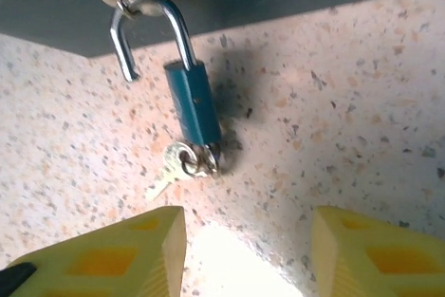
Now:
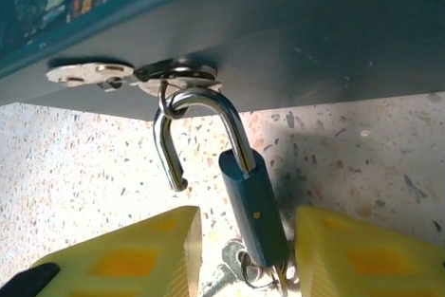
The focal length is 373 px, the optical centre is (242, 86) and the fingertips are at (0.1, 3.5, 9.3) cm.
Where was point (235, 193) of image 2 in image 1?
[179, 85]
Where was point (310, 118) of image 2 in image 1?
[240, 38]
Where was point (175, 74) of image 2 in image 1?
out of view
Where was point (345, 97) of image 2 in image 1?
[267, 14]
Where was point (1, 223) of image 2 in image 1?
out of view
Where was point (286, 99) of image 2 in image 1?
[219, 16]
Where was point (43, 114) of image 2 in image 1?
out of view
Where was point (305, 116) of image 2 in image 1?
[236, 36]
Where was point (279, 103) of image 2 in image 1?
[214, 23]
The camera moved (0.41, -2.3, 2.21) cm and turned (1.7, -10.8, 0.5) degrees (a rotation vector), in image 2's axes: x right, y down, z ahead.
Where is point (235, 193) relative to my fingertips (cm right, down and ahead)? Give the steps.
Same point in image 1: (179, 85)
Lens distortion: small
With the camera's turn undone = (179, 85) rotated by (-1.7, 10.8, -0.5) degrees = (250, 96)
Parallax in y = 96 - 193 = -97 px
Pixels from centre = 96 - 86 = 10 px
Depth = (focal length * move down - pixels from centre * move ahead) / parallax = (373 * (-2.3) - 10 * 2.21) / (-97) = (-857.9 - 22.1) / (-97) = -880 / (-97) = 9.1 cm
Right of the camera = (x - centre x) * depth / focal length = (235 - 242) * 9.1 / 373 = -0.2 cm
Down from the camera = (y - centre y) * depth / focal length = (193 - 86) * 9.1 / 373 = 2.6 cm
From the fingertips = (right, down, depth) - fingertips = (-0.2, 2.6, 9.1) - (0.1, 3.5, 9.3) = (-0.3, -0.9, -0.2) cm
Between the fingers? yes
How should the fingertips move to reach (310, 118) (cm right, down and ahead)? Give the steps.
Same point in image 1: (240, 38)
Lens distortion: small
With the camera's turn undone = (240, 38) rotated by (-1.7, 10.8, -0.5) degrees = (311, 48)
Parallax in y = 48 - 118 = -70 px
Pixels from centre = 48 - 86 = -38 px
Depth = (focal length * move down - pixels from centre * move ahead) / parallax = (373 * (-2.3) - (-38) * 2.21) / (-70) = (-857.9 - (-83.98)) / (-70) = -773.92 / (-70) = 11.1 cm
Right of the camera = (x - centre x) * depth / focal length = (310 - 242) * 11.1 / 373 = 2.0 cm
Down from the camera = (y - centre y) * depth / focal length = (118 - 86) * 11.1 / 373 = 1.0 cm
From the fingertips = (right, down, depth) - fingertips = (2.0, 1.0, 11.1) - (0.1, 3.5, 9.3) = (1.9, -2.5, 1.8) cm
Between the fingers? no
